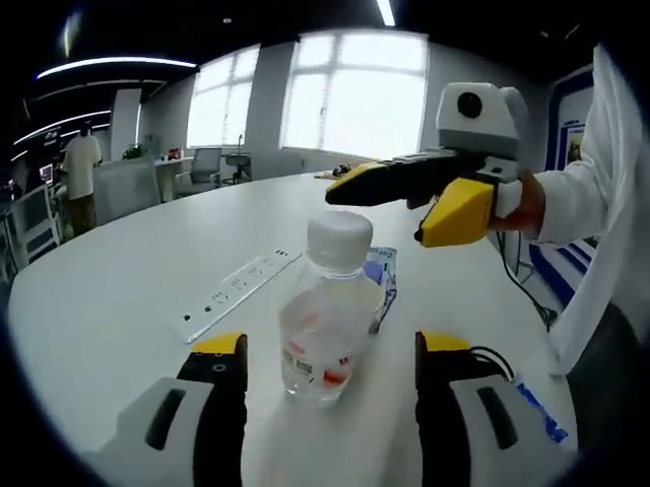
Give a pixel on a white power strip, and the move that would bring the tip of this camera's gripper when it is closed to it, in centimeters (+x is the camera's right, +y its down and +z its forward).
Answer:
[238, 289], offset (-14.0, 2.3, 17.5)

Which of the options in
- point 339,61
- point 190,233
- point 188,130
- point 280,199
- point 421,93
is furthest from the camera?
point 188,130

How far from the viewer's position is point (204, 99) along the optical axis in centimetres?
282.1

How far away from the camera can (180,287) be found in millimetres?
269

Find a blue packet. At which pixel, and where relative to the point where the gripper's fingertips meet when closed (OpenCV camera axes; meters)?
(377, 267), offset (0.088, -0.002, 0.269)

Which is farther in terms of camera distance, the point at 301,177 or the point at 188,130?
the point at 188,130

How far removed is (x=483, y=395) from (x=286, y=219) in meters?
0.59

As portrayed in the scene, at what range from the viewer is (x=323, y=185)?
3.820ft

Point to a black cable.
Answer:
(495, 360)

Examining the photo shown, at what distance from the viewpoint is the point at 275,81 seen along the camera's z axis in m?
2.28

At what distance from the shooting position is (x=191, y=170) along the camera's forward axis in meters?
2.32

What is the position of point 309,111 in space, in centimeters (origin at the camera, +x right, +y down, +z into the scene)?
(-28.1, -162.6, 231.6)

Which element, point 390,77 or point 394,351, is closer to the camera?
point 394,351

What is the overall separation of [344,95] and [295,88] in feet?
2.33

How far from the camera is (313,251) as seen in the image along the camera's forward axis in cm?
10.1

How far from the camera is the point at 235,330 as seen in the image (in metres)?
0.23

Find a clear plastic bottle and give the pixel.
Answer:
[328,323]

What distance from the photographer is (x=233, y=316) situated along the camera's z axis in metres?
0.25

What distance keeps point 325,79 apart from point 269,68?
95.1cm

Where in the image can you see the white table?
(112, 294)

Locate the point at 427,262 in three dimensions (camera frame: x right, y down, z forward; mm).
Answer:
(225, 50, 470)

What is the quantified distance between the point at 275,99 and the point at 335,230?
308.1 cm
